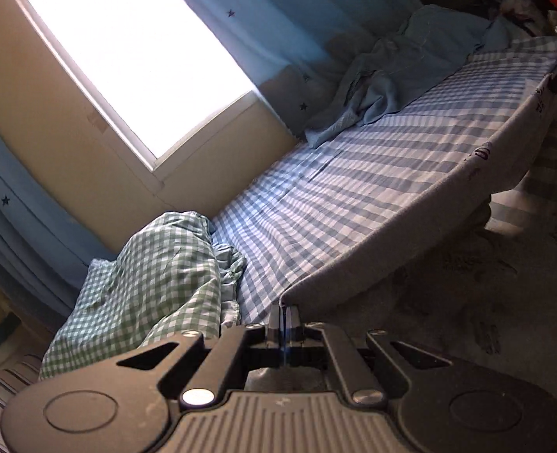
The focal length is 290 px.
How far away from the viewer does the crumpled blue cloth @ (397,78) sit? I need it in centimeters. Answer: I'd say 86.4 cm.
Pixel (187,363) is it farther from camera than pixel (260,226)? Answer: No.
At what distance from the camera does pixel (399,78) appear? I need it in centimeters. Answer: It's about 86.5 cm away.
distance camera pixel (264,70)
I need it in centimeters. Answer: It's 104.0 cm away.
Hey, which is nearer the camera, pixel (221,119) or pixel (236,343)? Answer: The closer one is pixel (236,343).
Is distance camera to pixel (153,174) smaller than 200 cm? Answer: Yes.
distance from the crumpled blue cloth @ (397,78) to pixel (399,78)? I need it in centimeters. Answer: Around 0.7 cm, point to point.
